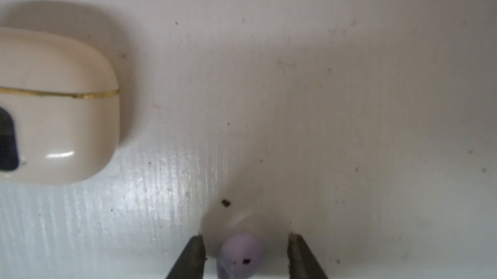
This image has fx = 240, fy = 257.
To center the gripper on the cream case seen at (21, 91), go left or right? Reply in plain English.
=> I'd say left.
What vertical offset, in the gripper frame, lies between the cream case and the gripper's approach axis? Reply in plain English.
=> About 6.3 centimeters up.
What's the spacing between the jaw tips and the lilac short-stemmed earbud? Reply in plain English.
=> About 0.3 centimeters straight-line.
